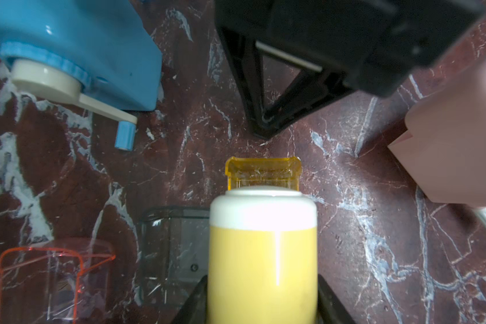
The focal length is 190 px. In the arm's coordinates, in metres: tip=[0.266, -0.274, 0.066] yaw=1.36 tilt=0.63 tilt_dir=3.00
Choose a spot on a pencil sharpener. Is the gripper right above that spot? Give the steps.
Pencil sharpener: pixel (262, 263)
Where the gripper would land: (261, 281)
Gap right in the picture ≈ 0.002 m
Gap up in the picture ≈ 0.016 m
Picture right, in the arm's axes = (cos(yaw), sin(yaw)) = (cos(1.36), sin(1.36)) = (0.209, 0.978)
Picture up, in the arm's axes = (-sin(yaw), cos(yaw)) = (-0.978, 0.209)
Move = gap right · picture right + gap up · picture up = 0.002 · (0.209, 0.978) + 0.016 · (-0.978, 0.209) = (-0.015, 0.005) m
New position = tip + move = (0.266, -0.274) + (-0.015, 0.005) = (0.251, -0.269) m
Distance to move = √((-0.015)² + 0.005²) = 0.016 m
Lined up (within 0.02 m)? 0.016 < 0.02, so yes
